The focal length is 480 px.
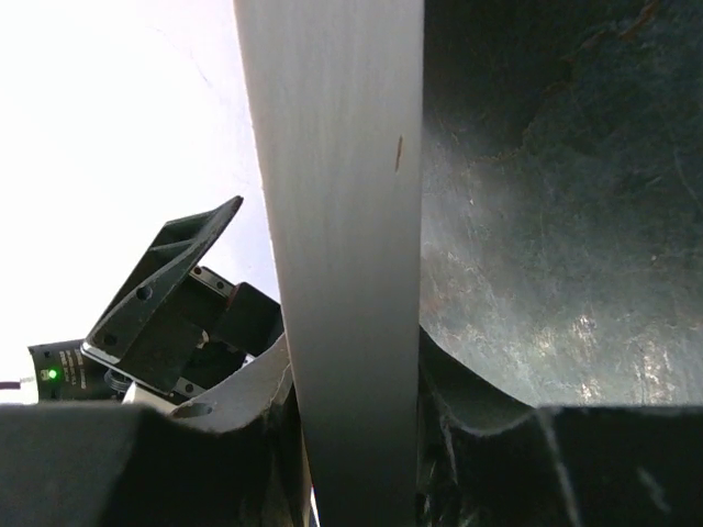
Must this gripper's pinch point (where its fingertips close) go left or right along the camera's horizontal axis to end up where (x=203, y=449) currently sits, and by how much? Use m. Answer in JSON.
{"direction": "left", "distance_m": 0.016}

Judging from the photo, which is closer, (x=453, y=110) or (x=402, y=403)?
(x=402, y=403)

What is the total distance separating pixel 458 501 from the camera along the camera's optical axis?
6.2cm

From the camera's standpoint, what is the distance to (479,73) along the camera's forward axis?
0.142 meters

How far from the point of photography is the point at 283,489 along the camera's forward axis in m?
0.075

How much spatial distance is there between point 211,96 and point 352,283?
0.901 m

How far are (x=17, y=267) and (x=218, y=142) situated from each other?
1.444 ft

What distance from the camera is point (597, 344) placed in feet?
0.414

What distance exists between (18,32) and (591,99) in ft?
3.299

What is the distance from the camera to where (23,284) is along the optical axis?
0.900 meters

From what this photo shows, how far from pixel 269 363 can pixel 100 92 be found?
925 millimetres

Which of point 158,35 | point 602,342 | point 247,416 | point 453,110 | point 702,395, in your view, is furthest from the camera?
point 158,35

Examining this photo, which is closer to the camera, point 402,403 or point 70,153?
point 402,403

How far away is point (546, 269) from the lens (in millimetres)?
141

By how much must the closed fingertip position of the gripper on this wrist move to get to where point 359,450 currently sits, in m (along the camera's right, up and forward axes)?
(0.000, -0.018, -0.061)

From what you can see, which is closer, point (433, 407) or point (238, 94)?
point (433, 407)

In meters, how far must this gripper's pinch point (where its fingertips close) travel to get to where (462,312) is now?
0.110

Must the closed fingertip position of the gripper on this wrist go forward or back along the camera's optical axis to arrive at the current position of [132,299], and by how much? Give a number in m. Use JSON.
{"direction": "forward", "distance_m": 0.138}

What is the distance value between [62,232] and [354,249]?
985 mm

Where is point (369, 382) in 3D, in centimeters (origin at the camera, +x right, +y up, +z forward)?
(0.3, -2.0, 8.2)

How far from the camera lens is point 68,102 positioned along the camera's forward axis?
0.845 m

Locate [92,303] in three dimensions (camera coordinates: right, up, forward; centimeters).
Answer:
(-50.3, -7.8, 93.0)

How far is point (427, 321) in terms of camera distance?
33.6 centimetres

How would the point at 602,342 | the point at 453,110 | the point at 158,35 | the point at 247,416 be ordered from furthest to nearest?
the point at 158,35 > the point at 453,110 > the point at 602,342 > the point at 247,416

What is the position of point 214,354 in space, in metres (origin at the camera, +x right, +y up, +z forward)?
(-0.098, -0.065, 0.344)

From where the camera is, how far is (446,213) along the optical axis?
21.5 cm

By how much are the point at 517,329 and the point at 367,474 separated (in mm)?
106
